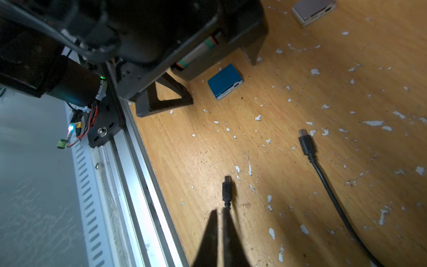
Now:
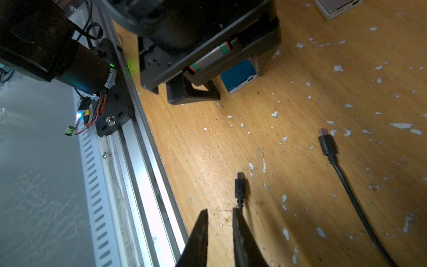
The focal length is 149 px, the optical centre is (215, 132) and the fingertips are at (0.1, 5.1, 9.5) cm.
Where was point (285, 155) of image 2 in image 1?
[268, 157]
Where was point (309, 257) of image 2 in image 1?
[294, 255]
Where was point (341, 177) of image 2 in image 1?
[320, 175]
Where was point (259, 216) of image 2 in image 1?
[247, 217]
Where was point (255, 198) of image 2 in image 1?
[242, 200]
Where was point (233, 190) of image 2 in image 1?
[221, 193]
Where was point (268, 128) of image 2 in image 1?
[252, 131]
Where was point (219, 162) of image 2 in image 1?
[207, 167]
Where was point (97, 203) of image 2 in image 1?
[90, 214]
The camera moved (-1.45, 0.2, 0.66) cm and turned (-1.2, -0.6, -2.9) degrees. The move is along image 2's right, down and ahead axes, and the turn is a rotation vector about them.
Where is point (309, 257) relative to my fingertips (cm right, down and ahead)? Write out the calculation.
Match in image 1: (294, 255)
Lens distortion: small
Without the rotation = (294, 255) rotated by (1.2, 0.6, 2.9) degrees = (288, 254)
Parallax in x = 288 − 309 = -21 px
Pixels from centre = 288 − 215 = 73 px
Depth = (focal length × move right − pixels from centre × move ahead) ÷ parallax = (149 × (-1.45) − 73 × 0.66) ÷ (-21) = (-216.05 − 48.18) ÷ (-21) = -264.23 ÷ (-21) = 12.6 cm
Right of the camera ≈ 7.9 cm
Down from the camera ≈ 9.9 cm
Offset = (right, down, depth) − fingertips = (7.9, 9.9, 12.6) − (0.1, 5.1, 9.5) = (7.8, 4.8, 3.1) cm
Between the fingers? no
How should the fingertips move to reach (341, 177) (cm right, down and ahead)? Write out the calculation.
Match in image 1: (320, 175)
Lens distortion: small
Without the rotation = (320, 175) rotated by (1.2, 0.6, 2.9) degrees = (319, 177)
Parallax in x = 319 − 341 = -22 px
Pixels from centre = 319 − 215 = 104 px
Depth = (focal length × move right − pixels from centre × move ahead) ÷ parallax = (149 × (-1.45) − 104 × 0.66) ÷ (-22) = (-216.05 − 68.64) ÷ (-22) = -284.69 ÷ (-22) = 12.9 cm
Right of the camera ≈ 10.8 cm
Down from the camera ≈ 3.7 cm
Offset = (right, down, depth) − fingertips = (10.8, 3.7, 12.9) − (0.1, 5.1, 9.5) = (10.7, -1.4, 3.4) cm
Between the fingers? no
